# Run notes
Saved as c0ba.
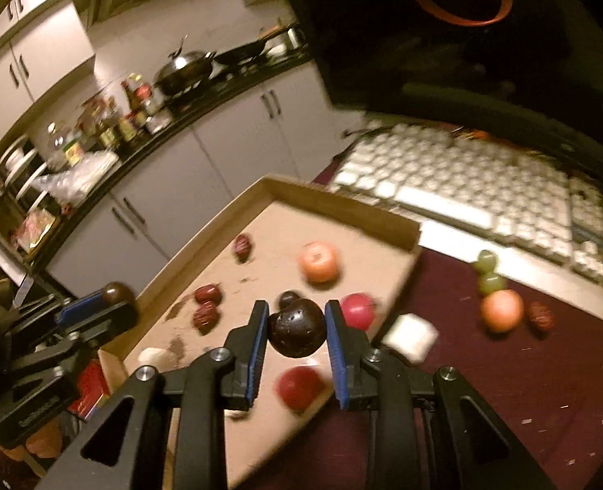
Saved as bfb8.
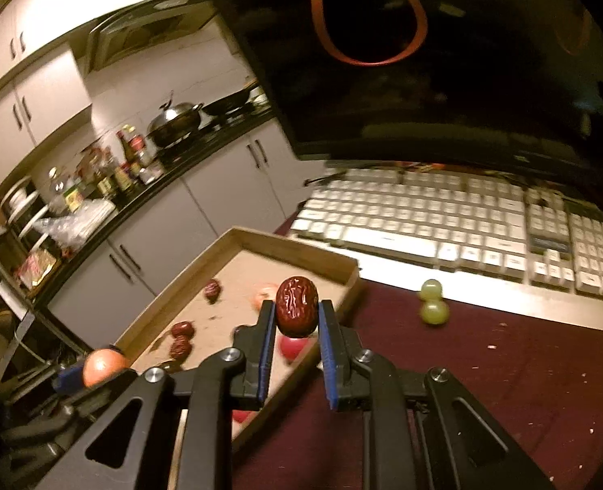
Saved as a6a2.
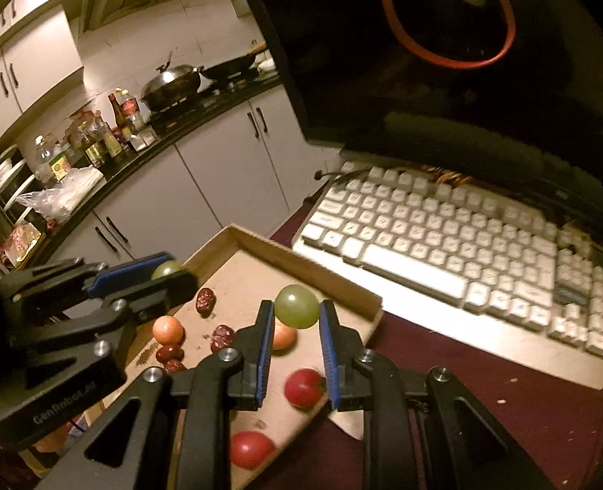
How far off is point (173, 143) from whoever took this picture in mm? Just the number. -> 770
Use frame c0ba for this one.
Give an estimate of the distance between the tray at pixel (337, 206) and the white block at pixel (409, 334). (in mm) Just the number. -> 147
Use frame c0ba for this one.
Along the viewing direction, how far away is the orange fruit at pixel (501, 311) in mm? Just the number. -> 136
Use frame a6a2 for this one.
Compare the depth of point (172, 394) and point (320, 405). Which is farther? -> point (320, 405)
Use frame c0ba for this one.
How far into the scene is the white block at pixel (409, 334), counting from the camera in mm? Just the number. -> 153
